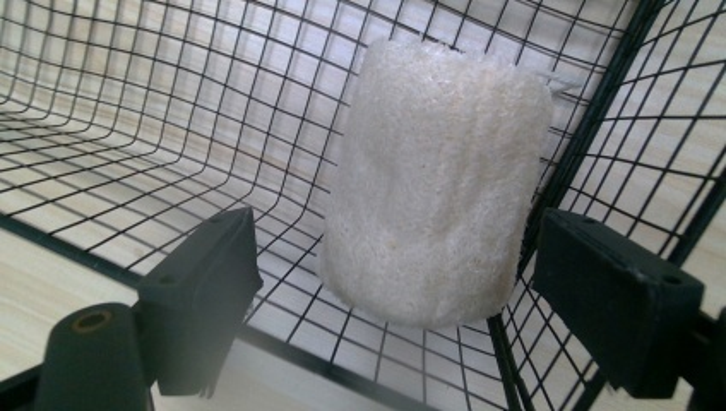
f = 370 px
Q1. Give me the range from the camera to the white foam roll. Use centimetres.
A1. It's 9.8 centimetres away.

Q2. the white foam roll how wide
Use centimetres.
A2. Best guess: 5.5 centimetres.

